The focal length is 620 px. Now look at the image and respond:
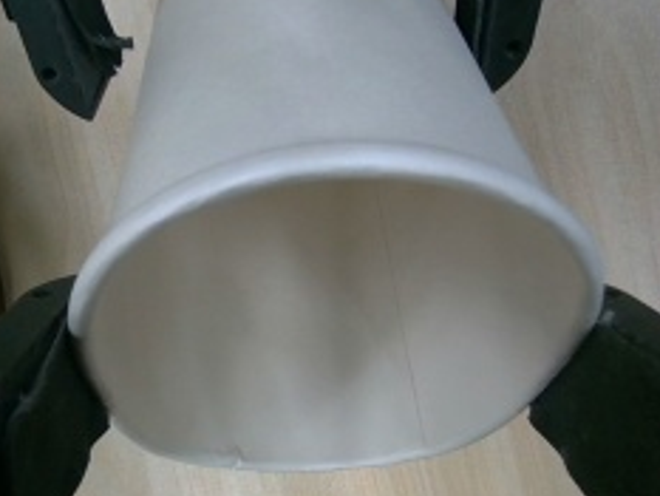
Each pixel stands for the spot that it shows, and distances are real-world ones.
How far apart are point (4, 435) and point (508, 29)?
96 mm

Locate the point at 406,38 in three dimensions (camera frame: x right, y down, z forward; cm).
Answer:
(0.9, -2.5, 7.4)

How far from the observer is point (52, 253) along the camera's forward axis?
210 millimetres

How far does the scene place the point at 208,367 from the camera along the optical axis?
0.096 m

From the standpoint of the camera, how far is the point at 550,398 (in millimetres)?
88

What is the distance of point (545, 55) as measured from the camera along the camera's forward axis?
0.204m

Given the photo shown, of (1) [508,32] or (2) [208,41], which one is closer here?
(2) [208,41]

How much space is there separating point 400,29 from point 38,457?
0.215 feet

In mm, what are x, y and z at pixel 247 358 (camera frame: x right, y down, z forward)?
(-14, 18, 101)

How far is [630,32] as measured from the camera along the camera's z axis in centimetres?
20.4

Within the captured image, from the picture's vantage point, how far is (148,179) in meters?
0.065

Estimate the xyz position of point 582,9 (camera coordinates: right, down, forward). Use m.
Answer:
(0.078, -0.075, 0.203)

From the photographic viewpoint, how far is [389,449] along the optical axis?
0.097 m

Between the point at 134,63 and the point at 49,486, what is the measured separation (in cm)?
16.8

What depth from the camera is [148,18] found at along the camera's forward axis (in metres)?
0.205

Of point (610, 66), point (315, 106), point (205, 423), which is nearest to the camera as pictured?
point (315, 106)

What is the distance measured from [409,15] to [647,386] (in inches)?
2.03

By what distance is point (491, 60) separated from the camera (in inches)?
4.31

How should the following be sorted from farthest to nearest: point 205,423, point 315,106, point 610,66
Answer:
point 610,66 > point 205,423 > point 315,106

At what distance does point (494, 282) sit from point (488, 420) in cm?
2.1

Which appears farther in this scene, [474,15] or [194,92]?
[474,15]

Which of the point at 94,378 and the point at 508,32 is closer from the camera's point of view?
the point at 94,378

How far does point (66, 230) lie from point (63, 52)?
11.5cm
